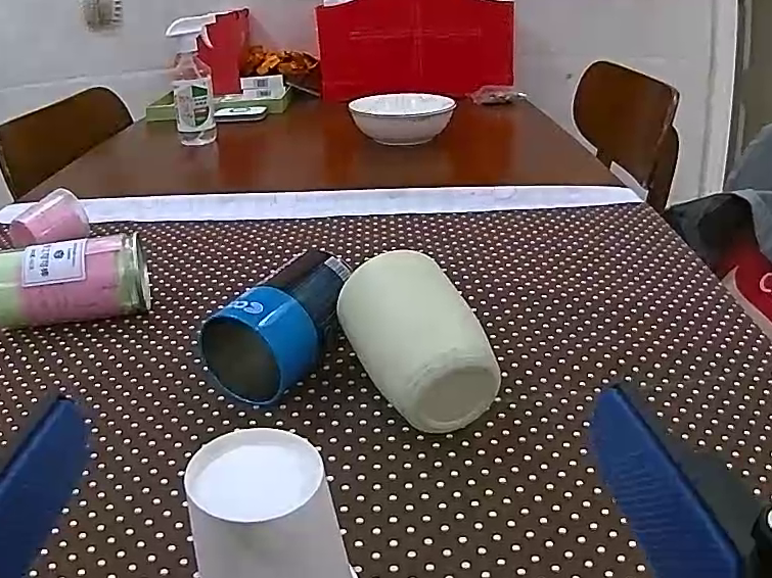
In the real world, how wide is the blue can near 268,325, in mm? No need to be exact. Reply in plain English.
To fit around the blue can near 268,325, the fingers should spread 64 millimeters.
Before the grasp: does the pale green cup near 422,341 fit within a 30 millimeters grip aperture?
nope
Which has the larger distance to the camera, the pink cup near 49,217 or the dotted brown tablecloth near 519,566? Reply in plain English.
For the pink cup near 49,217 versus the dotted brown tablecloth near 519,566, the deeper object is the pink cup.
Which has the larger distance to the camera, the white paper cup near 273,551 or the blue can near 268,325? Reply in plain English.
From the camera's viewpoint, the farther of the white paper cup near 273,551 and the blue can near 268,325 is the blue can.
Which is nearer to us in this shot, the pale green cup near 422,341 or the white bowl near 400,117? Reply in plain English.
Looking at the pale green cup near 422,341 and the white bowl near 400,117, what sits nearer the lens is the pale green cup.
